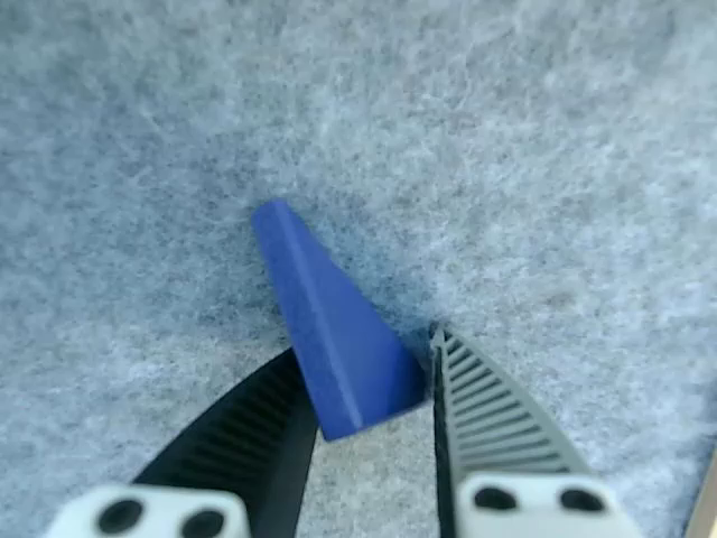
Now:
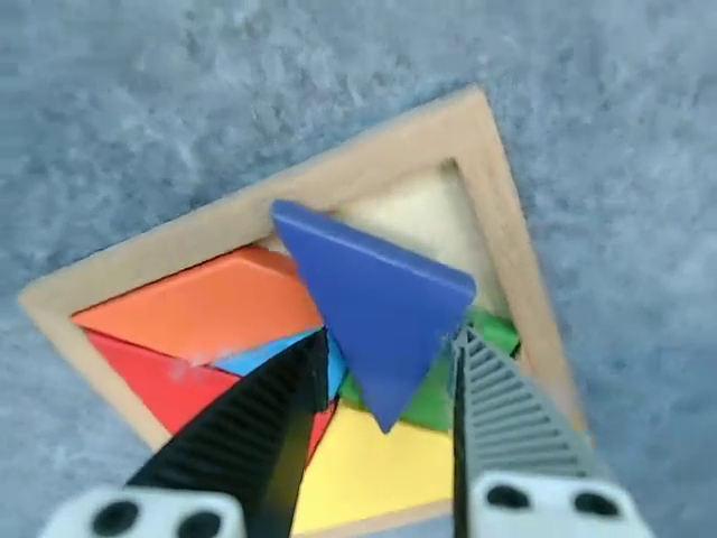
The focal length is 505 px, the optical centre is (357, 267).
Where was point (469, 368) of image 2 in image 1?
on the gripper
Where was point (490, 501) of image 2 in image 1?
on the gripper
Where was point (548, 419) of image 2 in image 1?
on the gripper
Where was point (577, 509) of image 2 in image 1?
on the gripper
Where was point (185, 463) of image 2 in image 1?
on the gripper
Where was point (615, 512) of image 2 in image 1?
on the gripper
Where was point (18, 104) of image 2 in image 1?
out of view
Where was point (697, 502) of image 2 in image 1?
out of view
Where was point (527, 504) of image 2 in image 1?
on the gripper
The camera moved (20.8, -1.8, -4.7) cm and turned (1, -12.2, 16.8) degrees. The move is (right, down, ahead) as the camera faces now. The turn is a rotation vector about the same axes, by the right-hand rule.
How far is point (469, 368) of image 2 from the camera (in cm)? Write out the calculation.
In image 1: it moves with the camera, so can't triangulate
Depth by eye ≈ 10.7 cm
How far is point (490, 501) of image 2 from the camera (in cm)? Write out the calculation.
In image 1: it moves with the camera, so can't triangulate
Depth by eye ≈ 7.5 cm
